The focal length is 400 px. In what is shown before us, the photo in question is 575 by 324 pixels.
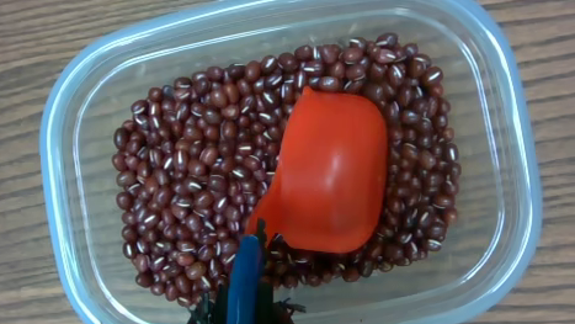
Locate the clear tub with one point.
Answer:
(504,206)

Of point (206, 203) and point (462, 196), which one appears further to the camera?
point (462, 196)

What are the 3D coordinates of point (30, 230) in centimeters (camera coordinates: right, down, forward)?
(-13.7, 3.7, 20.0)

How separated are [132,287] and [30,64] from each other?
0.432 ft

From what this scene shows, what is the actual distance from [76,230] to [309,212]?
0.08m

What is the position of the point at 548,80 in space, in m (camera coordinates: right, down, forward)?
(0.126, -0.039, 0.206)

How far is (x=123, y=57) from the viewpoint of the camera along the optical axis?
0.437ft

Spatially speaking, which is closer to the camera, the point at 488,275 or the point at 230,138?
the point at 488,275

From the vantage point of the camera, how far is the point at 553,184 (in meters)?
0.20

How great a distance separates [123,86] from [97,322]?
0.08 metres

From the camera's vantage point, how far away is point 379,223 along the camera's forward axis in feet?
0.52

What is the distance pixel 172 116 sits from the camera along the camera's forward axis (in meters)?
0.16

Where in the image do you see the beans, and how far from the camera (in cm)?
(197, 192), 15.1 cm

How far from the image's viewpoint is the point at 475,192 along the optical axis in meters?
0.20

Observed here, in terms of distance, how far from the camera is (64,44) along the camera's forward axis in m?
0.21

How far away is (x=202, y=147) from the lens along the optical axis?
0.509 feet

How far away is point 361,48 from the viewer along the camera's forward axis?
0.15m

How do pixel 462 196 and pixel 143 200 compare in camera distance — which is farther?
pixel 462 196

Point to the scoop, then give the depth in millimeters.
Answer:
(331,186), 133 millimeters

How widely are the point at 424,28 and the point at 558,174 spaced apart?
0.11m
